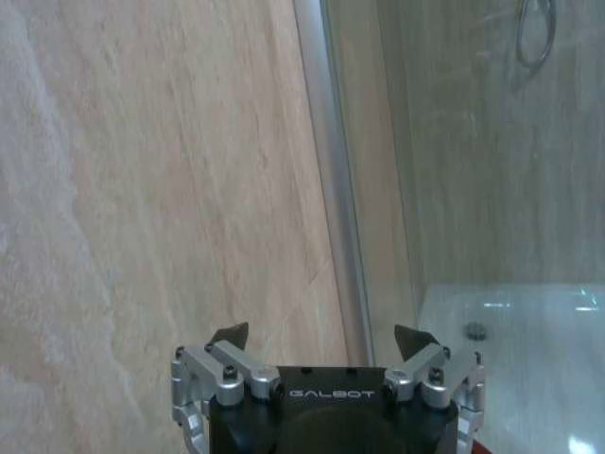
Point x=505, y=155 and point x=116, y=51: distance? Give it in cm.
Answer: 93.5 centimetres
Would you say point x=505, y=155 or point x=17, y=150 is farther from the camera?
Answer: point x=505, y=155
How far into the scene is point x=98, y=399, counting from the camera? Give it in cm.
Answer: 22.0 centimetres
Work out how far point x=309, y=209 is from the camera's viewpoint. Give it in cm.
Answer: 48.3 centimetres
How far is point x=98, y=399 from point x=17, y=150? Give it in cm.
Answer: 13.5 centimetres
